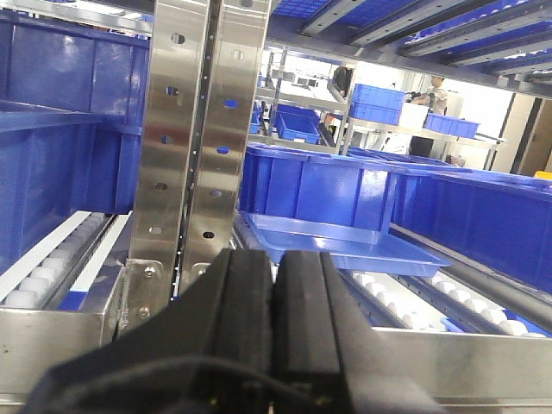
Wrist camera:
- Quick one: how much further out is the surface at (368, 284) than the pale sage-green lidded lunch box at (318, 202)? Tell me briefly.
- I can't tell, because I don't see any pale sage-green lidded lunch box.
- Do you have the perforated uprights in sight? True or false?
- true
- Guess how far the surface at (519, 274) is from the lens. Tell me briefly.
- Roughly 754mm from the viewpoint.
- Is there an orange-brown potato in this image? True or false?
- false
